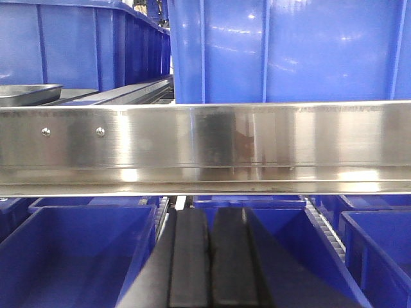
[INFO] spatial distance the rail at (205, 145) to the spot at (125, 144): 84mm.
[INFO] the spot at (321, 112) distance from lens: 321mm.
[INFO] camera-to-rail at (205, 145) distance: 334mm.
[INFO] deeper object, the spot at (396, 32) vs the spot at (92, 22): The spot at (92, 22).
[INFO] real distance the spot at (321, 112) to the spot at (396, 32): 111mm.
